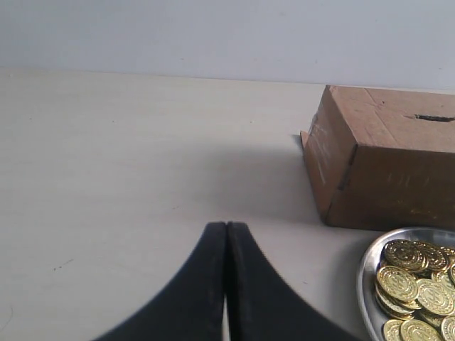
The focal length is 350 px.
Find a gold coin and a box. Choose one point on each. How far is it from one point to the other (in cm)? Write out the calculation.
Gold coin: at (435, 298), depth: about 30.1 cm
Box: at (379, 153), depth: about 31.6 cm
Offset in the image plane: about 13.0 cm
Depth offset = 31.6 - 30.1 = 1.5 cm
Distance = sqrt(offset in the image plane^2 + depth offset^2) = sqrt(13.0^2 + 1.5^2) = 13.1 cm
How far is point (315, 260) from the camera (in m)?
0.336
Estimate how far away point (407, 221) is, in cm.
36.4
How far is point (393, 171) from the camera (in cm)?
32.7
